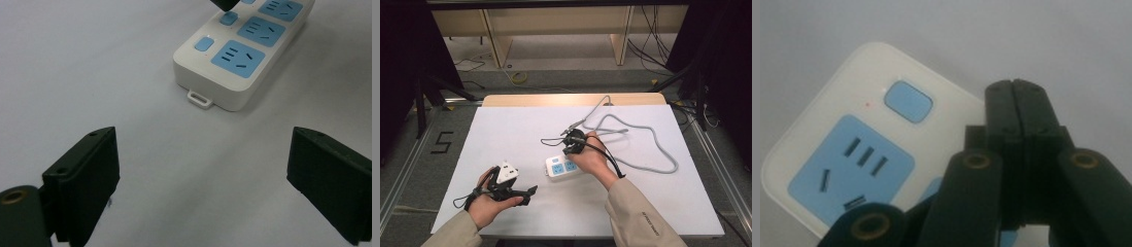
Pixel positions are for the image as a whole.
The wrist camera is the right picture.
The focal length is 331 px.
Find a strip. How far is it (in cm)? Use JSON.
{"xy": [848, 152], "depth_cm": 12.0}
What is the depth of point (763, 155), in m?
0.149
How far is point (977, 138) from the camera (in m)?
0.085
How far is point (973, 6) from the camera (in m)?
0.171
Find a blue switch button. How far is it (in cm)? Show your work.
Position in the image: (909, 102)
Edge pixels: (890, 89), (927, 114)
Span in the image = sqrt((927 - 890)**2 + (114 - 89)**2) = 45 px
Physical span ~ 1.7 cm
Depth = focal length * physical span / span in the image = 331 * 1.7 / 45 = 12.5 cm
